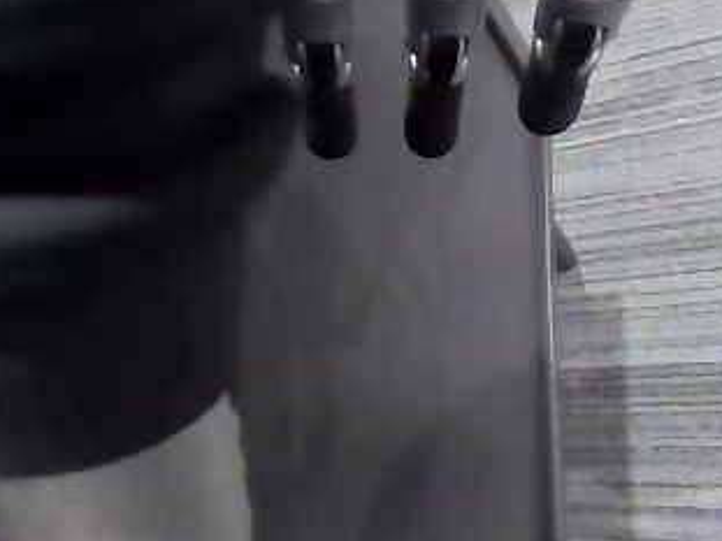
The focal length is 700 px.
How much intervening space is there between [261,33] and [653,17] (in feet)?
2.34

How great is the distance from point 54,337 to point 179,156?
2.1 centimetres

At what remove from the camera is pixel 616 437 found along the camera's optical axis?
23.37 inches

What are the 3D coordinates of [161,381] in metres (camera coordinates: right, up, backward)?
(-0.021, -0.012, -0.072)

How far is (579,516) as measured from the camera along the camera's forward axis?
59.5 cm

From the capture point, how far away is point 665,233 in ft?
2.03

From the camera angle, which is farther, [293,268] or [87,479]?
[293,268]

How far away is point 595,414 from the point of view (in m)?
0.61

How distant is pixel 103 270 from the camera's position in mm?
62

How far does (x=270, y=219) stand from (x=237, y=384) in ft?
0.14

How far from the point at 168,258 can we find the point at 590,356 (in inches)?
23.91

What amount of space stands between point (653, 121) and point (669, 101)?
23 mm

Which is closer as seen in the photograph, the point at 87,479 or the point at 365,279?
the point at 87,479

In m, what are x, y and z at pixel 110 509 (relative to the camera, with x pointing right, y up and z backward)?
(-0.027, -0.026, -0.075)

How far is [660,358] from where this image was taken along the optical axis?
0.59 m

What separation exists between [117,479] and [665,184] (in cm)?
64.0

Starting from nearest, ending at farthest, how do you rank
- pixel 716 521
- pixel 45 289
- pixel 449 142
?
pixel 45 289
pixel 449 142
pixel 716 521

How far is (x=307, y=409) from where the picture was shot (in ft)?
0.55

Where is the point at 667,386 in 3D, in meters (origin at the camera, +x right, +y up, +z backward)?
(0.259, -0.098, -0.585)

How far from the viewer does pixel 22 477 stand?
71 millimetres

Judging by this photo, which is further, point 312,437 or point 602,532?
point 602,532

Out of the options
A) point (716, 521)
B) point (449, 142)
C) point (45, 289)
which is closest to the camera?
point (45, 289)

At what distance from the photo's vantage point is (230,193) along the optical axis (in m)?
0.07
